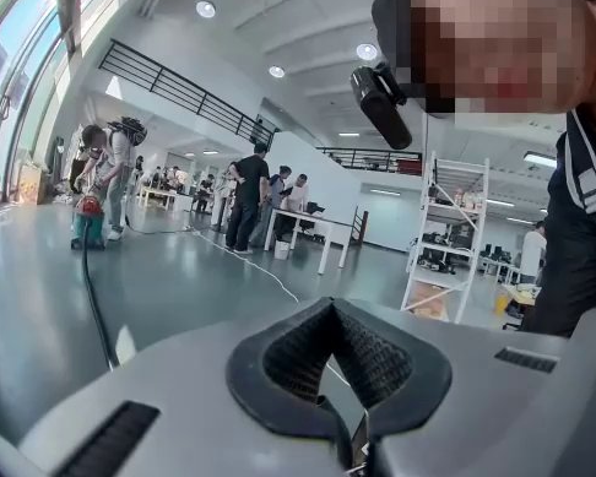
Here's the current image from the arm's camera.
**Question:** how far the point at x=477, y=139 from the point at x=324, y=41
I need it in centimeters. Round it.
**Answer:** Approximately 538 cm.

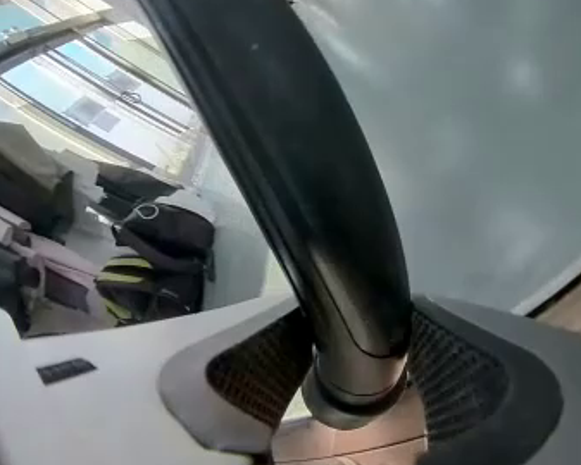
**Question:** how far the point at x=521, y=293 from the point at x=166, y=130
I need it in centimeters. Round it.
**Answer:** Approximately 349 cm.

